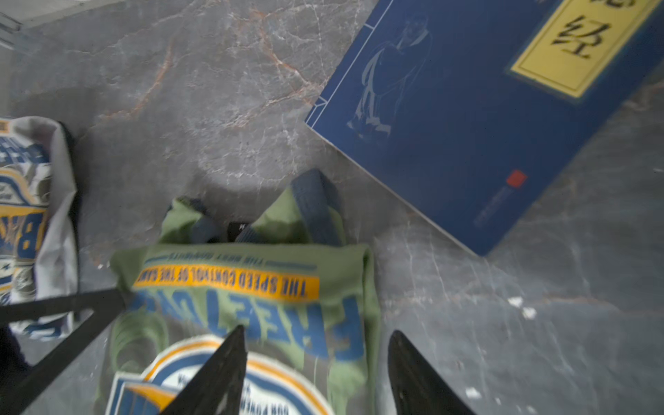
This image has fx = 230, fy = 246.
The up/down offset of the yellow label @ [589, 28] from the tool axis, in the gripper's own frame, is 10.8 cm up.
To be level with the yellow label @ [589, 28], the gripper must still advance 6.6 cm.
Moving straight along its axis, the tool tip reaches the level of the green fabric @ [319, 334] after 1.5 cm.
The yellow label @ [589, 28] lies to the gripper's right.
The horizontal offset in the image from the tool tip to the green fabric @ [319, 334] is 0.2 cm right.
